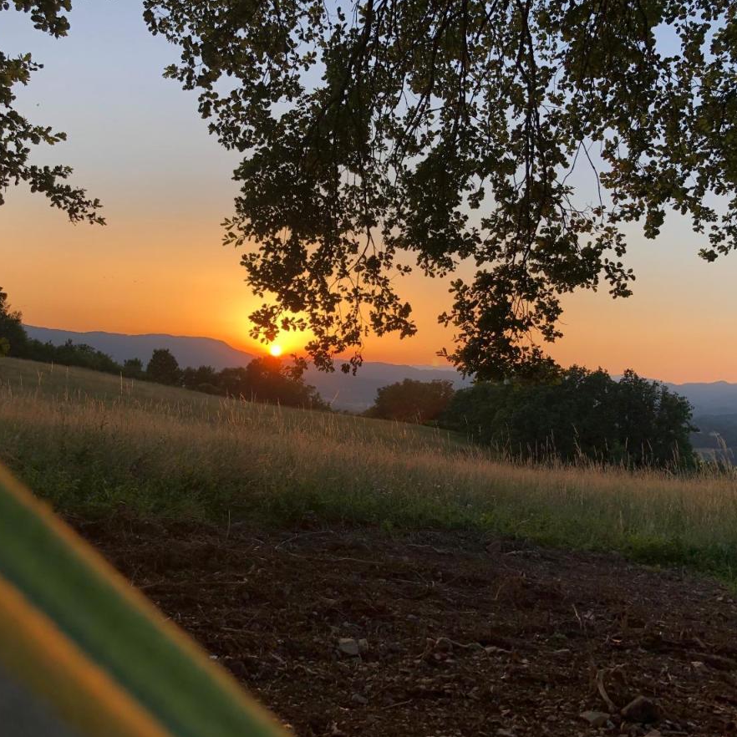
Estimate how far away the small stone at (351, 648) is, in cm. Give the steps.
Opposite edges: (337, 646), (369, 647)
Actual span ≈ 14.3 cm
Span in pixels = √((369 − 337)² + (647 − 646)²) = 32 px
Focal length ≈ 650 px
Distance from the camera = focal length × actual span / span in pixels = 650 × 14.3 / 32 = 290.5 cm
